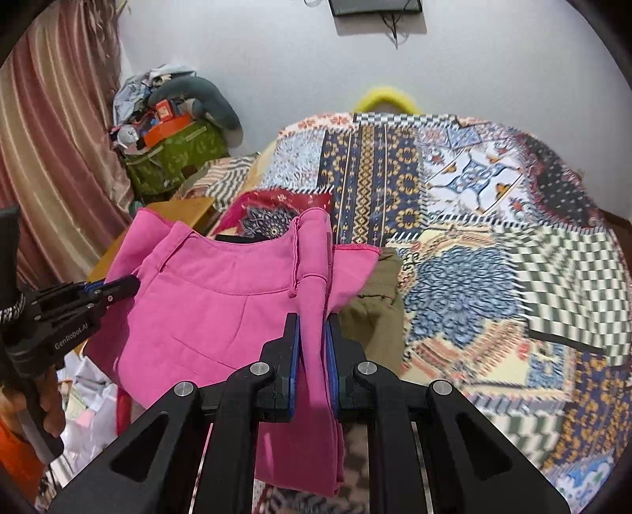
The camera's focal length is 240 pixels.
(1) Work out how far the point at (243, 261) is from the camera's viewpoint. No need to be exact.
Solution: About 18 cm.
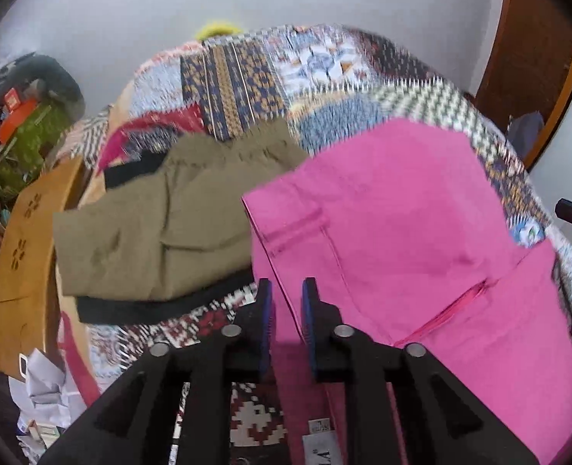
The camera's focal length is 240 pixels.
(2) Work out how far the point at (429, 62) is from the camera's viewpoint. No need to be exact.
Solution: About 120 cm.
